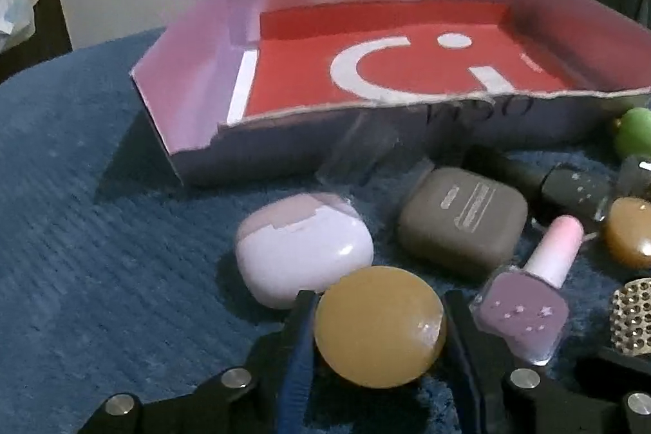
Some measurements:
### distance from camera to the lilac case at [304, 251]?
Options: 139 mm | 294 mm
139 mm

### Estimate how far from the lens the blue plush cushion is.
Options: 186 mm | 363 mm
186 mm

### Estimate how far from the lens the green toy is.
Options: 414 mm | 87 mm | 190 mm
190 mm

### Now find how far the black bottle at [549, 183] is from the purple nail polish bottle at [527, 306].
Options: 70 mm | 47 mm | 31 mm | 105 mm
70 mm

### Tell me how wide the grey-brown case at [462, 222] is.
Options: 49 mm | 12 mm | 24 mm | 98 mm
49 mm

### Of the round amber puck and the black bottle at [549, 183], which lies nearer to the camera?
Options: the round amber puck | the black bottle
the round amber puck

